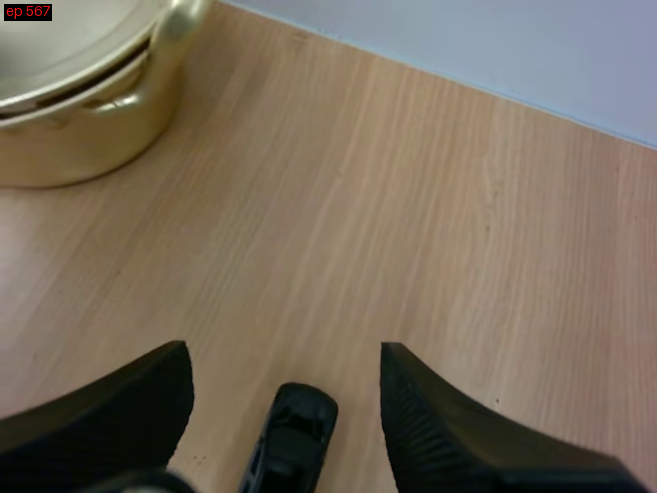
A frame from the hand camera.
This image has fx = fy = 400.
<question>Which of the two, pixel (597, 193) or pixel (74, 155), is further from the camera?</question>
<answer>pixel (597, 193)</answer>
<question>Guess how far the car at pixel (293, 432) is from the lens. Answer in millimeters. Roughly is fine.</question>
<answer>approx. 153 mm</answer>
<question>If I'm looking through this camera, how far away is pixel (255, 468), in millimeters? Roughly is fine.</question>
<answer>approx. 146 mm</answer>
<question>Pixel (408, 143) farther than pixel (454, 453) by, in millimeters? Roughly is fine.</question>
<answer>approx. 166 mm</answer>
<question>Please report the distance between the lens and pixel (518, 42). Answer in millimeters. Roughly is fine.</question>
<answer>approx. 218 mm</answer>
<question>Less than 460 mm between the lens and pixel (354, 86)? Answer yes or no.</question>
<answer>yes</answer>
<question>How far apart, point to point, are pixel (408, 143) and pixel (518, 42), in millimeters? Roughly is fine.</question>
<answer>approx. 81 mm</answer>
